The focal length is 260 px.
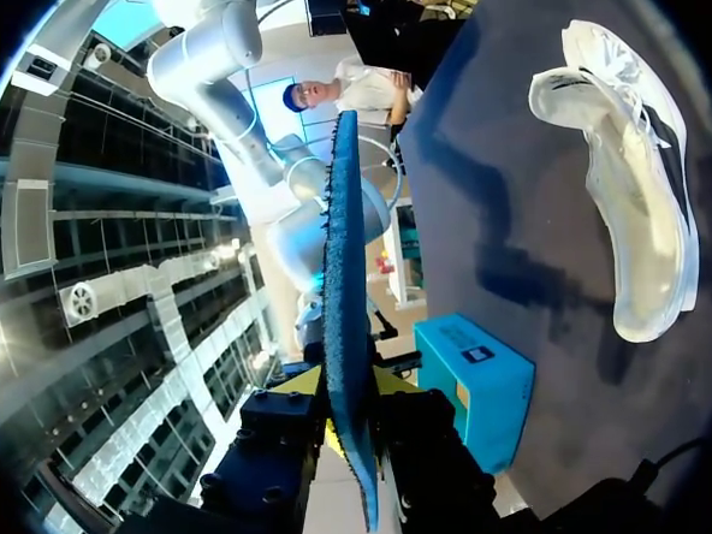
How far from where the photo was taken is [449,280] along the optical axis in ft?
2.393

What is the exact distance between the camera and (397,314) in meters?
2.610

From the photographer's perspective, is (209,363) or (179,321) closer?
(179,321)

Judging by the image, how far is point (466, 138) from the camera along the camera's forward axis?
45.9 centimetres

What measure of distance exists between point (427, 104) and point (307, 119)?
1.463m

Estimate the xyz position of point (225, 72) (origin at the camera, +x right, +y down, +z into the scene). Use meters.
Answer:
(-0.195, -0.297, 0.263)

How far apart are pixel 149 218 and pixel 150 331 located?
215.1 cm

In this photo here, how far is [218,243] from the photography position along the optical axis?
18.580 feet

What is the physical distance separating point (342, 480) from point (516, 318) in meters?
1.870

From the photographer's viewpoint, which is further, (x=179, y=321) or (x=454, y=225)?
(x=179, y=321)

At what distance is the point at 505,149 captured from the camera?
34.3cm

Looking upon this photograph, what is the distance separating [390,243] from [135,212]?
15.218 feet

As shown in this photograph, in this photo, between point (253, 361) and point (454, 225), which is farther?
point (253, 361)

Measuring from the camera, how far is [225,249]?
582.6cm

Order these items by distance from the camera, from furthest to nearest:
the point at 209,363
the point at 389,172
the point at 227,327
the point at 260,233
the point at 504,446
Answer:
the point at 227,327, the point at 209,363, the point at 260,233, the point at 389,172, the point at 504,446

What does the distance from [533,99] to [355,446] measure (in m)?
0.205

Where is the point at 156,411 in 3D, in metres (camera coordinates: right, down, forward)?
(-3.227, 2.365, 2.673)

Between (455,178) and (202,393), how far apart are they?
17.451 feet

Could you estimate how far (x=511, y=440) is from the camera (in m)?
0.357

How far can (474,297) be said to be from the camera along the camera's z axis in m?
0.574

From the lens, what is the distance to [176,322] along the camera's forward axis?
3663 mm

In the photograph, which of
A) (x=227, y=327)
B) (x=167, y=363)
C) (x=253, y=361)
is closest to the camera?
(x=167, y=363)

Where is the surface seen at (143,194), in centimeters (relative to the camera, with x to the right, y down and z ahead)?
(-408.8, -143.6, 349.8)
